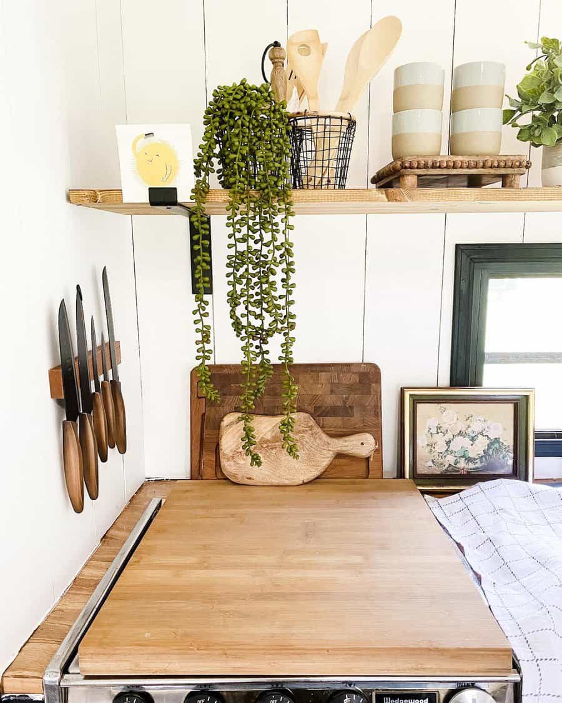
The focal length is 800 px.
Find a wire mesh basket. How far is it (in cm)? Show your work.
Location: (320, 148)
Edges: (315, 187), (326, 112)
Size in pixels = √((326 − 315)² + (187 − 112)²) = 76 px
Real size ≈ 12.1 cm
Depth = focal length × real size / size in pixels = 800 × 12.1 / 76 = 127.4 cm
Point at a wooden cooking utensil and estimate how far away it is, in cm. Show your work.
Location: (354, 87)
Edges: (309, 187), (389, 15)
Size in pixels = √((389 − 309)² + (187 − 15)²) = 190 px
Real size ≈ 30.8 cm
Depth = focal length × real size / size in pixels = 800 × 30.8 / 190 = 129.7 cm
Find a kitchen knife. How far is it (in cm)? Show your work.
Location: (86, 403)
Edges: (78, 285), (93, 498)
Size in pixels = √((93 − 78)² + (498 − 285)²) = 214 px
Real size ≈ 33.2 cm
Depth = focal length × real size / size in pixels = 800 × 33.2 / 214 = 124.1 cm
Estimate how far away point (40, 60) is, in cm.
116.6
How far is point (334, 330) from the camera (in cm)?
157.8
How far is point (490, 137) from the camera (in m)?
1.284
